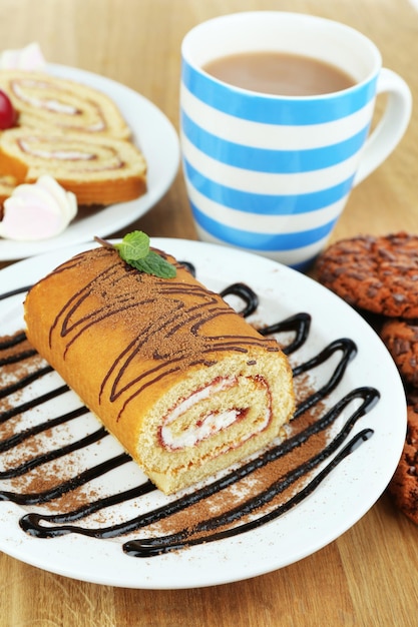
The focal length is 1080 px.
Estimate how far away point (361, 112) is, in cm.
44.5
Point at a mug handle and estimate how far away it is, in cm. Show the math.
Position in the image: (387, 123)
Opposite edges: (357, 184), (402, 78)
Span in pixels = √((402 − 357)² + (184 − 78)²) = 115 px
Physical span ≈ 5.2 cm
Distance = focal length × physical span / span in pixels = 1080 × 5.2 / 115 = 48.8 cm
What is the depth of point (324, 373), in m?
0.440
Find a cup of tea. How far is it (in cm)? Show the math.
Position in the image: (281, 127)
Opposite edges: (253, 251), (309, 15)
Span in pixels = √((309 − 253)² + (251 − 15)²) = 243 px
Physical span ≈ 10.4 cm
Distance = focal length × physical span / span in pixels = 1080 × 10.4 / 243 = 46.2 cm
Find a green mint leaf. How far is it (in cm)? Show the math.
Position in the image: (141, 254)
Opposite edges: (94, 237), (175, 274)
Span in pixels = √((175 − 94)² + (274 − 237)²) = 89 px
Physical span ≈ 3.6 cm
Distance = focal length × physical span / span in pixels = 1080 × 3.6 / 89 = 43.7 cm
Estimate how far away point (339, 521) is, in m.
0.373
